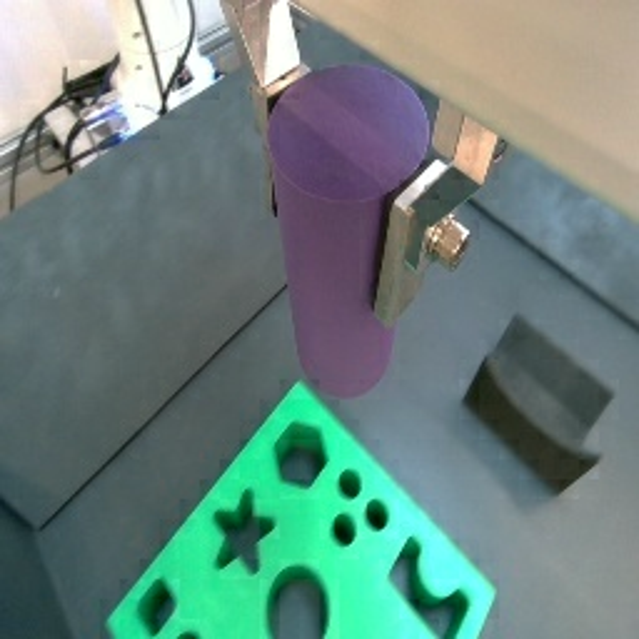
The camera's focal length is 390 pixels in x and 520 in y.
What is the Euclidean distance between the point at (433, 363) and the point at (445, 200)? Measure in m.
0.399 m
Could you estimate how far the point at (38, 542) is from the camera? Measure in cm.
38.4 cm
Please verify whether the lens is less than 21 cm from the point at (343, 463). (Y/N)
N
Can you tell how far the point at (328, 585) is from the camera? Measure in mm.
326 mm
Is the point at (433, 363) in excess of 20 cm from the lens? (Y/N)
Y
